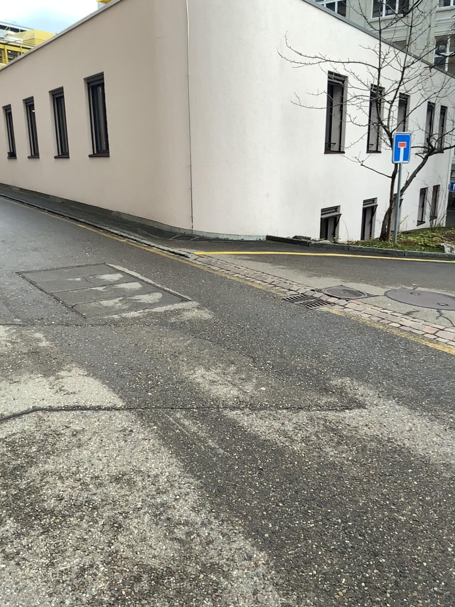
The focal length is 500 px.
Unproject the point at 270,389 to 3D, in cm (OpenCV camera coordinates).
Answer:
(30, 63, 345)

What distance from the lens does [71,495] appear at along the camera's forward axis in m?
2.31

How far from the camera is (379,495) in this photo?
94.1 inches

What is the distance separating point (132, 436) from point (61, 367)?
1.11m

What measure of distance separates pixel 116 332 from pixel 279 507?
2.53 m

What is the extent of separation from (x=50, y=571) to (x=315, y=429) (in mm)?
1607

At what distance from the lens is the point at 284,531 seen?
7.01ft

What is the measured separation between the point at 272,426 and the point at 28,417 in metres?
1.44

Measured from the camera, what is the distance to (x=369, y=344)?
14.4 feet

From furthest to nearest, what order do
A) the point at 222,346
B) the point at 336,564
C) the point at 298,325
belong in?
the point at 298,325
the point at 222,346
the point at 336,564

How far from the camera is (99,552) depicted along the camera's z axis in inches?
78.4

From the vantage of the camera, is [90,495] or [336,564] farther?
[90,495]

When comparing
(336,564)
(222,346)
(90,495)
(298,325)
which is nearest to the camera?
(336,564)

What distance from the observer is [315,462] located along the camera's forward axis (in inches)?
104

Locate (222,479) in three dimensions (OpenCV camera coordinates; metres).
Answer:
(-0.02, 0.89, 2.47)

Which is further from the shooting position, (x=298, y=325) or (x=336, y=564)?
(x=298, y=325)

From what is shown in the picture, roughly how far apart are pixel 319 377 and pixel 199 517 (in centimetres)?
172

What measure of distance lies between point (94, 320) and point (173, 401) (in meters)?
1.78

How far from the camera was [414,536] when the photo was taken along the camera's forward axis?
7.04 feet

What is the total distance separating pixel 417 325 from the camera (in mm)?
4965

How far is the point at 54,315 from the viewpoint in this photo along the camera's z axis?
15.7 feet

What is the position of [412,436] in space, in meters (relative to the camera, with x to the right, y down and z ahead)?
(1.07, 0.80, 2.91)
